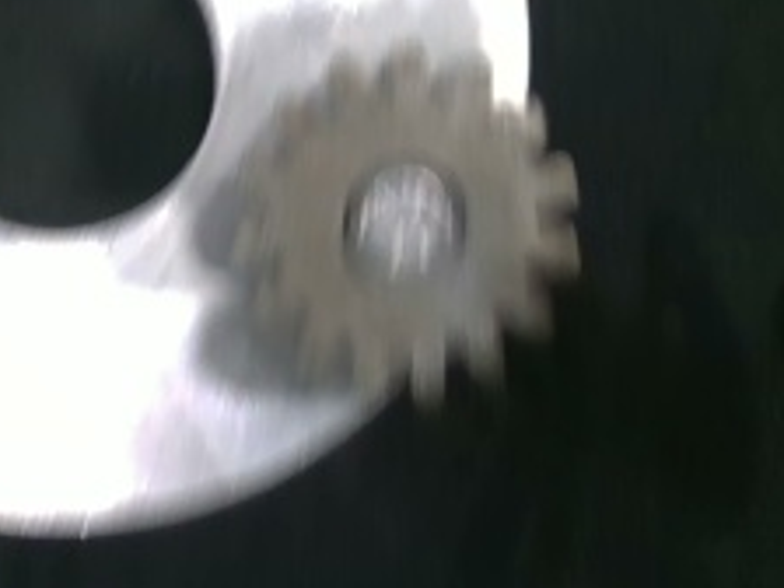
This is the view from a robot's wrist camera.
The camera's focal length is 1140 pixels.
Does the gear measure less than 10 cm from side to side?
yes
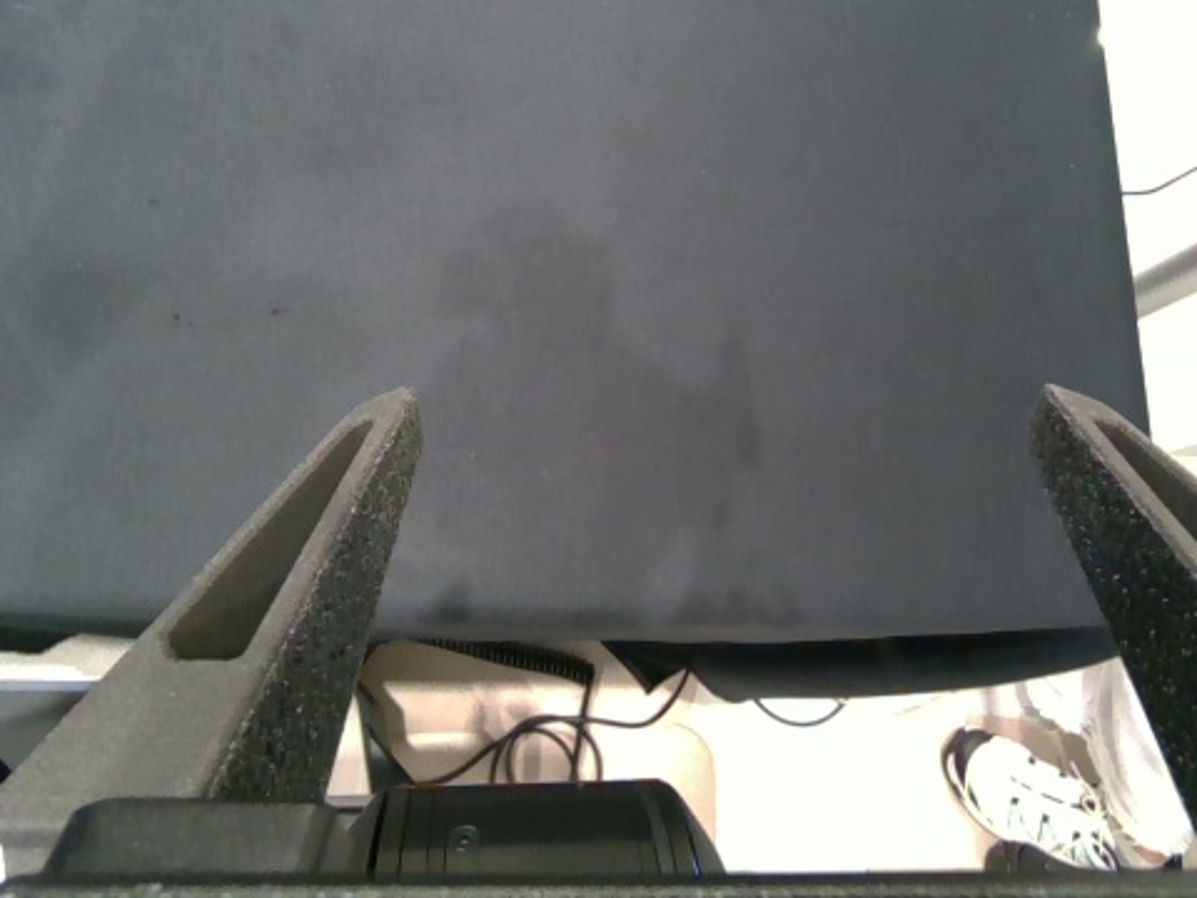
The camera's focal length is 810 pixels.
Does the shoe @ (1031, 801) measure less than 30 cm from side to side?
yes
